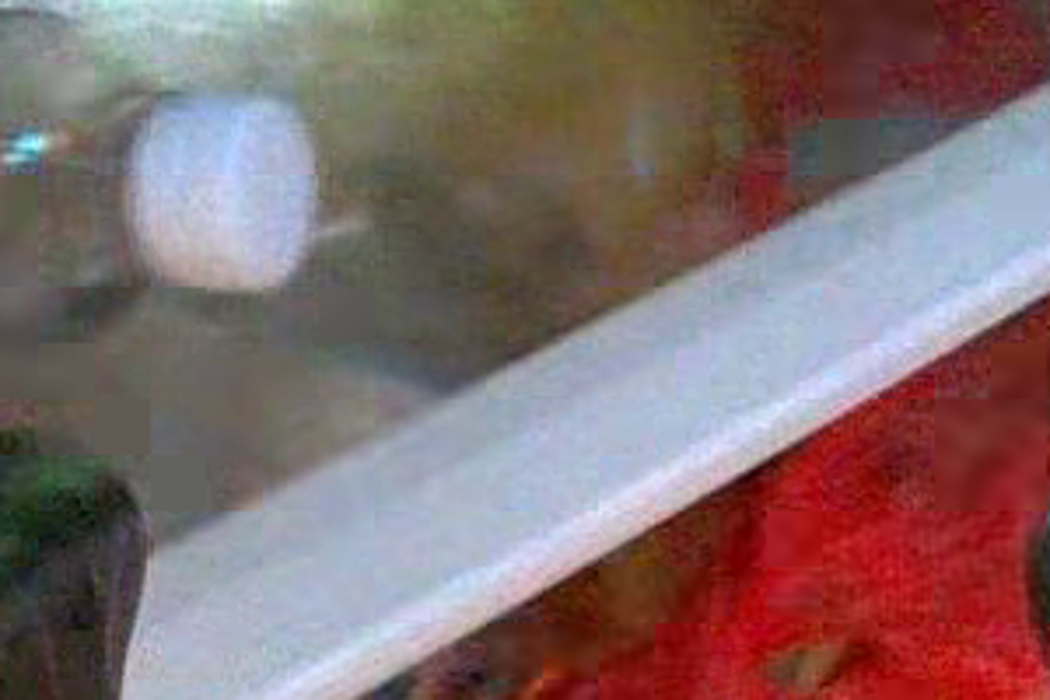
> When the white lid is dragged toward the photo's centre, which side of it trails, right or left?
left
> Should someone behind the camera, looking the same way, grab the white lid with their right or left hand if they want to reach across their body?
right
